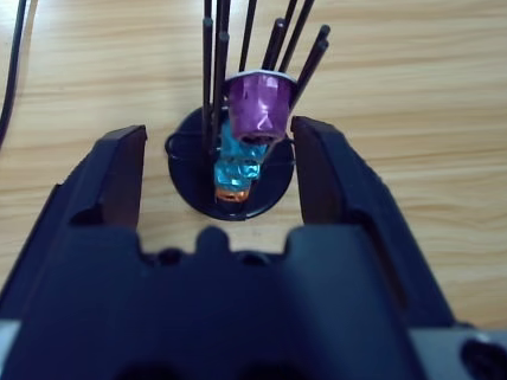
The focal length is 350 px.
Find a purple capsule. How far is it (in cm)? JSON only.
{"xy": [257, 103], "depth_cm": 14.9}
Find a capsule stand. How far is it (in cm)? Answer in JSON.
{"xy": [192, 163], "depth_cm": 30.1}
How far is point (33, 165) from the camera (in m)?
0.308
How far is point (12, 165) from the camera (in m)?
0.307
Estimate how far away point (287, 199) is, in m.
0.305
